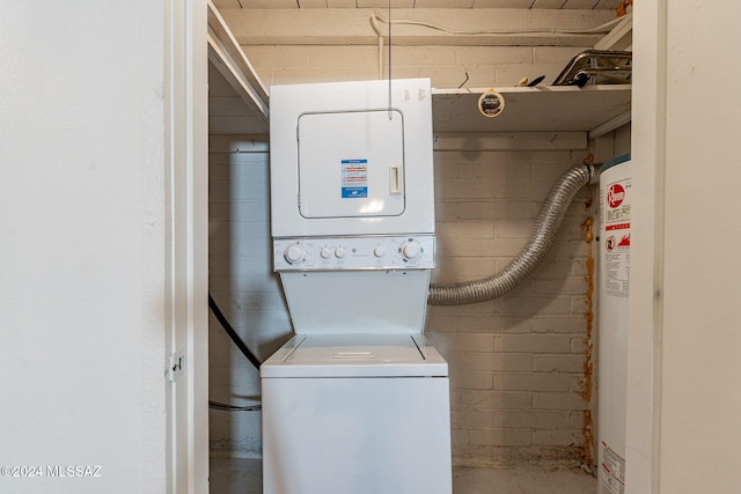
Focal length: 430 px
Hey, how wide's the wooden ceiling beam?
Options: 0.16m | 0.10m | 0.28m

0.16m

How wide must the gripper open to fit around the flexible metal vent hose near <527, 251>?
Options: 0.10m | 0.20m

0.10m

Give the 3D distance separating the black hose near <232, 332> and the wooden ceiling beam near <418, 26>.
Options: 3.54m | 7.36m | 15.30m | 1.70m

1.70m

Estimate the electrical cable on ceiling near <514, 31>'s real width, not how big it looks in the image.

0.01m

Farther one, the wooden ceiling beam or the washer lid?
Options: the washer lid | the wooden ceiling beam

the wooden ceiling beam

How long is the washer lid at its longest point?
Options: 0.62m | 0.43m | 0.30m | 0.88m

0.62m

